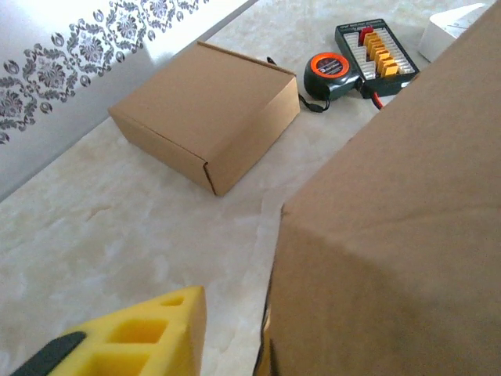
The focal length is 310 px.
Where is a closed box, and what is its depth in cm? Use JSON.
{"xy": [203, 110], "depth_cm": 31.9}
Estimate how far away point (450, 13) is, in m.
0.38
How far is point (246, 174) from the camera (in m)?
0.33
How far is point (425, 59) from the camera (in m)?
0.40
